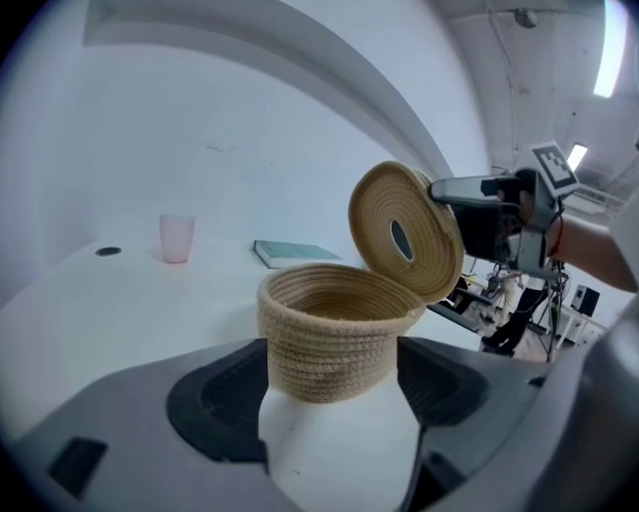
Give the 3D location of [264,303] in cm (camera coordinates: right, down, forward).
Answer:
(-4.1, 3.6, 12.1)

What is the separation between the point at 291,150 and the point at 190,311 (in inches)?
20.75

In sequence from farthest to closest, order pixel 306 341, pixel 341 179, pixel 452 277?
1. pixel 341 179
2. pixel 452 277
3. pixel 306 341

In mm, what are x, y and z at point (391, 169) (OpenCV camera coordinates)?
(97, -119, 201)

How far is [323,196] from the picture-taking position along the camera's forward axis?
624 millimetres

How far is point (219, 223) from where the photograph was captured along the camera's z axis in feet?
1.511

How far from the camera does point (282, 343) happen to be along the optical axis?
4.62 inches

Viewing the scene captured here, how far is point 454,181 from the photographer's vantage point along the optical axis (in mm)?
138

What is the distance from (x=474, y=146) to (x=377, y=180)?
212.4cm

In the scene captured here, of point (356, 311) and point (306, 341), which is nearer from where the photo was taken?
point (306, 341)

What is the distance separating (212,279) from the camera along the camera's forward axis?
0.301m

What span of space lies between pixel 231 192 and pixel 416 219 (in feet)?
1.591

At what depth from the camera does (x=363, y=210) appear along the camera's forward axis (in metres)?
0.270

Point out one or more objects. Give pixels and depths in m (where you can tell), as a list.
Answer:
- box [335,335]: 0.107 m
- lid [406,243]

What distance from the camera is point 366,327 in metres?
0.107

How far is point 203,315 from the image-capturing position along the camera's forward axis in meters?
0.201

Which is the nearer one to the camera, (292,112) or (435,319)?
(435,319)

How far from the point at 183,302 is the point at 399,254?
0.342m
